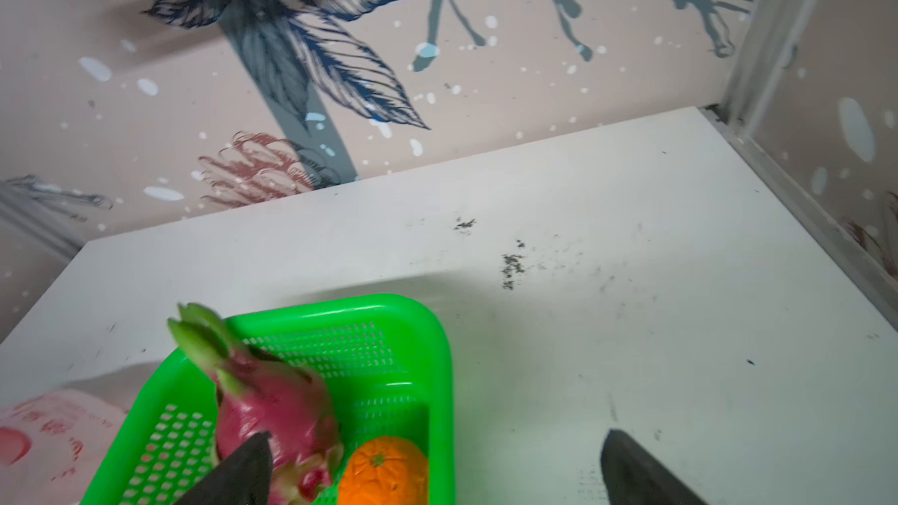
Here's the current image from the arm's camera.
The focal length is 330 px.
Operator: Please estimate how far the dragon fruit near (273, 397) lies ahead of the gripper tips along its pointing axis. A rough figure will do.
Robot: Around 0.12 m
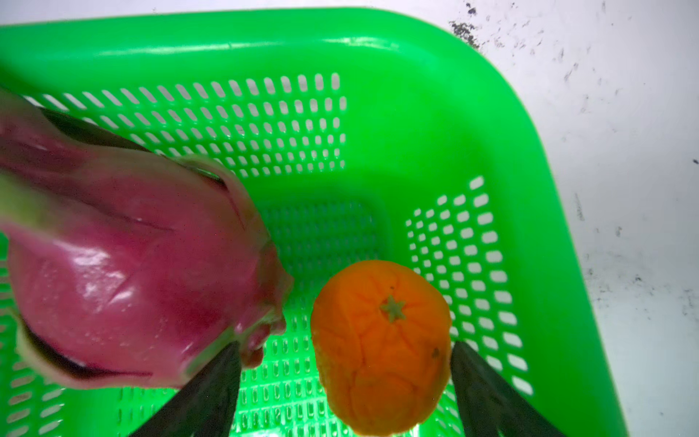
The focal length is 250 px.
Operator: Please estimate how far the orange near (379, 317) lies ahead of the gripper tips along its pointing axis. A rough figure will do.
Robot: Around 0.01 m
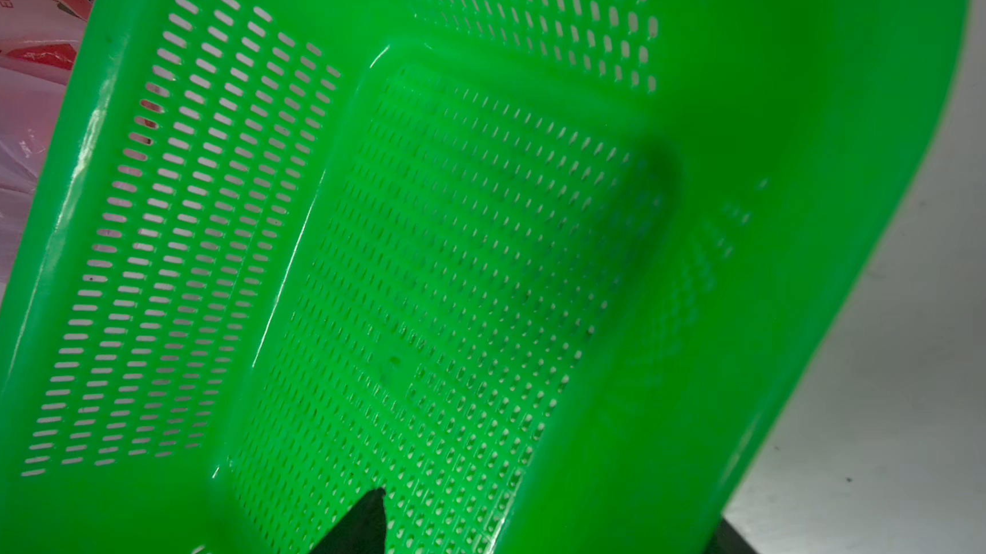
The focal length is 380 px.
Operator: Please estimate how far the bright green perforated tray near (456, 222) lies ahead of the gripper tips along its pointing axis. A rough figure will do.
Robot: Around 0.13 m
